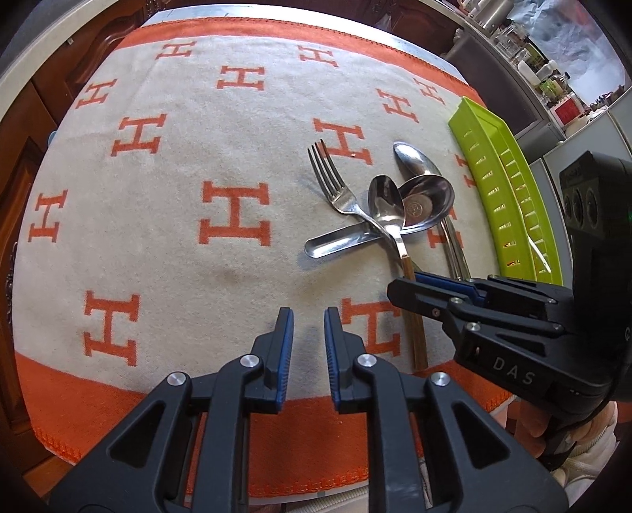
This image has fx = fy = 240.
Input: For this image, determine the depth of the tablecloth at 197,165. No need to be exact.
Output: Approx. 0.15 meters.
Input: Could you estimate how far the spot at pixel 515,253 is from the camera? No need to be exact.
Output: Approx. 0.18 meters.
Input: Please identify which of the spot at pixel 236,167 and the spot at pixel 372,153 is nearest the camera.
Output: The spot at pixel 236,167.
Input: Estimate the real-world distance between the spot at pixel 223,61 and the tablecloth at 197,165. No need to be exact.
Output: Approx. 0.15 meters.
Input: Of the two, the spot at pixel 223,61 and the spot at pixel 473,330, which one is farther back?
Output: The spot at pixel 223,61.
Input: Compared with the spot at pixel 499,259, is the spot at pixel 311,183 farther from the camera?
Output: No.
Input: Can you measure the spot at pixel 372,153 to the spot at pixel 499,259? No need to be exact.
Output: Approx. 0.18 meters.
Input: I want to know how far the spot at pixel 473,330 is from the spot at pixel 311,183. No need to be exact.
Output: Approx. 0.14 meters.
